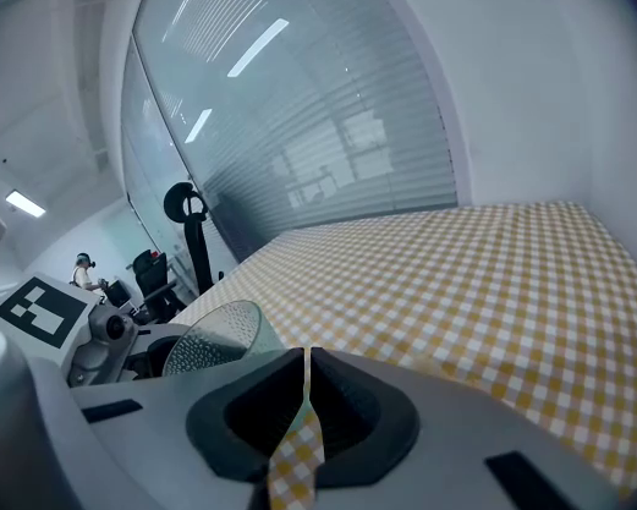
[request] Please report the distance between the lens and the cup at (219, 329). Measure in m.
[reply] 0.132 m
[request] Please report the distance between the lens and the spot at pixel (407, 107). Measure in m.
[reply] 0.286 m
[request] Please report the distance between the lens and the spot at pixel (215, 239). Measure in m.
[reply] 1.044 m
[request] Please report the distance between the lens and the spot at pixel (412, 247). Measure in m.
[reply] 0.271 m
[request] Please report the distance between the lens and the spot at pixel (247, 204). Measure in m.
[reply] 0.718 m
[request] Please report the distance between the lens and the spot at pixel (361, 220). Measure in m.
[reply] 0.458 m
